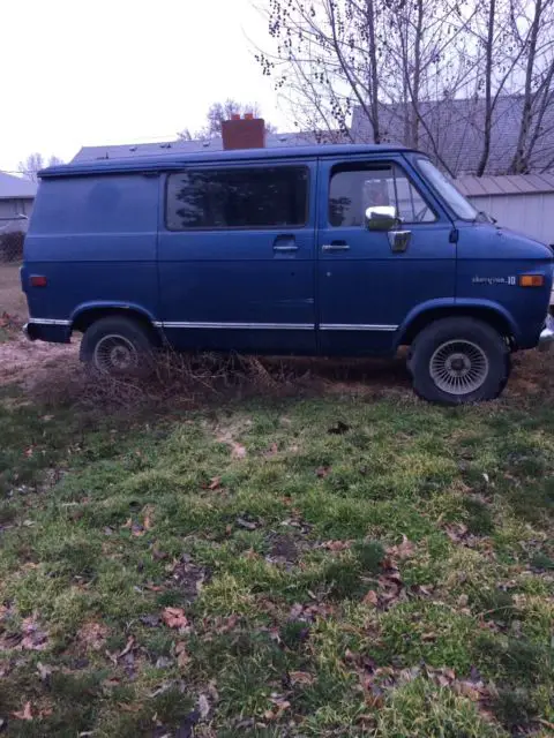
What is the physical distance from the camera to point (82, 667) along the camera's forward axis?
8.61 feet

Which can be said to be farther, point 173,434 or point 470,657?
point 173,434

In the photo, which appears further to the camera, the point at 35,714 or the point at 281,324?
the point at 281,324

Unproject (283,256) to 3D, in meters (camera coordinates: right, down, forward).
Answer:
(0.06, -0.98, 5.46)

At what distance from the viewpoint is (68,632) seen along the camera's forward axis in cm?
282

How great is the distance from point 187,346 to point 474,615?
3.88m

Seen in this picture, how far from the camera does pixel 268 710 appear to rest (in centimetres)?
235

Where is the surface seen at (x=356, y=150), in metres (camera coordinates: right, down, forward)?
(0.68, -1.87, 5.36)

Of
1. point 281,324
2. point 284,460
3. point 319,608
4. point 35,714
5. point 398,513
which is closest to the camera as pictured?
point 35,714

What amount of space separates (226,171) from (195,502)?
124 inches

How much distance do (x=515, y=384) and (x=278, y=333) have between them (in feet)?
7.32

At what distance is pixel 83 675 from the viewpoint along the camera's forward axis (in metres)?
2.56

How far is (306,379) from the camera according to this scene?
19.7ft

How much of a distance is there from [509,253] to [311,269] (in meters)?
1.61

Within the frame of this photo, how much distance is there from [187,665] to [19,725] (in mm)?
650

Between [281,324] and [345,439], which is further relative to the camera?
[281,324]

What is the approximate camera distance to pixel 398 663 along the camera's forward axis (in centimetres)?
254

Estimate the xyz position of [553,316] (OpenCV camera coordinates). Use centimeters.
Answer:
(278, -53, 630)

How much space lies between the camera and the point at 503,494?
377 centimetres

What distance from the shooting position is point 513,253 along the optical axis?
16.4 feet

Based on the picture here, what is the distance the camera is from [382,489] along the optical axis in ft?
12.7

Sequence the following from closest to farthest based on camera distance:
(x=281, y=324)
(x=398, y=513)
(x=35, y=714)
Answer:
(x=35, y=714)
(x=398, y=513)
(x=281, y=324)

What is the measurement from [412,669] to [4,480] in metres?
3.12
